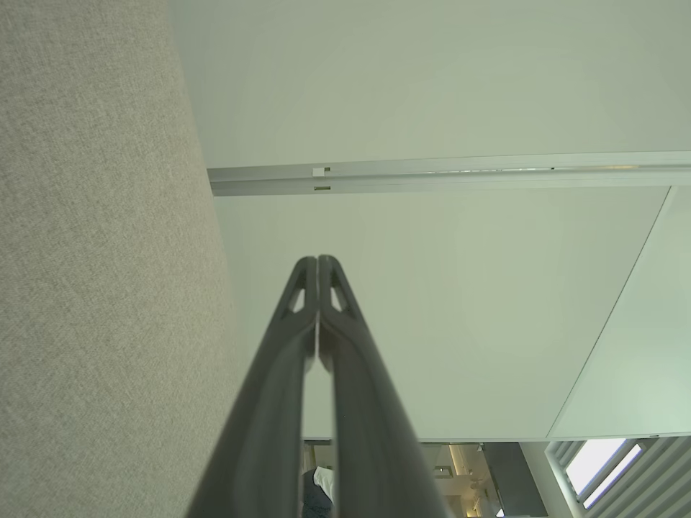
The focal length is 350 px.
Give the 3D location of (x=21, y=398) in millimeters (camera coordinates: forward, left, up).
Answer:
(143, 148, -65)

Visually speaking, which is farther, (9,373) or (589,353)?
(589,353)

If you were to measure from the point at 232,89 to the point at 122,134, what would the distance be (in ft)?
1.552

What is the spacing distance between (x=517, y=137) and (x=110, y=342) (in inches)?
28.70

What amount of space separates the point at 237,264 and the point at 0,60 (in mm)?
742

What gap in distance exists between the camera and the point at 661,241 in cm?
82.2

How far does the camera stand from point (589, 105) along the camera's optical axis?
649 mm

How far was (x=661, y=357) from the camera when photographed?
40.18 inches

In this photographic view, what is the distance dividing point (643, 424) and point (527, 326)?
0.635 m

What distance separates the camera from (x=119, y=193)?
0.212 meters

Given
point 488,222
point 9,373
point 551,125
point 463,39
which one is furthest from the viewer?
point 488,222

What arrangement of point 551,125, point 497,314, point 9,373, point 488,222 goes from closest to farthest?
point 9,373
point 551,125
point 488,222
point 497,314

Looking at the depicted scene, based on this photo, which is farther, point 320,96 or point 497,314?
point 497,314

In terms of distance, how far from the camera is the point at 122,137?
213 mm

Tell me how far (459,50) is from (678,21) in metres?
0.364

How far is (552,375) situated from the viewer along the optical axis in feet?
3.496

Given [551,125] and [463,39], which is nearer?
[463,39]

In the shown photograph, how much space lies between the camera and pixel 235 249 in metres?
0.829

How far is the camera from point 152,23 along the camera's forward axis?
25.5 cm

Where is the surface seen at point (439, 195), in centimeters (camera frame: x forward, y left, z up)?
(75.3, -19.7, 13.7)

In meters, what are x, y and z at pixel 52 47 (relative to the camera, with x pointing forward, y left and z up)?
(0.155, 0.150, 0.109)

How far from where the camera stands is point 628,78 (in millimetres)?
625

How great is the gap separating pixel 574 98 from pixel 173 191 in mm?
698
